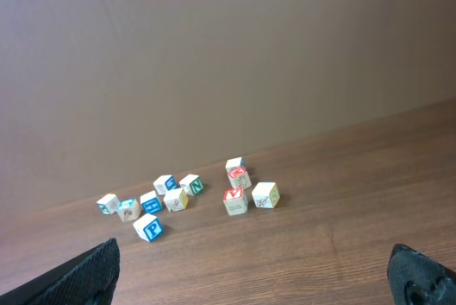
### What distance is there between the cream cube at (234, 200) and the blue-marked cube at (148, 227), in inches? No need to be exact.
6 in

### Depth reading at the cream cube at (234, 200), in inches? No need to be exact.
17 in

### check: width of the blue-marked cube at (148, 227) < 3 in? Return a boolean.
true

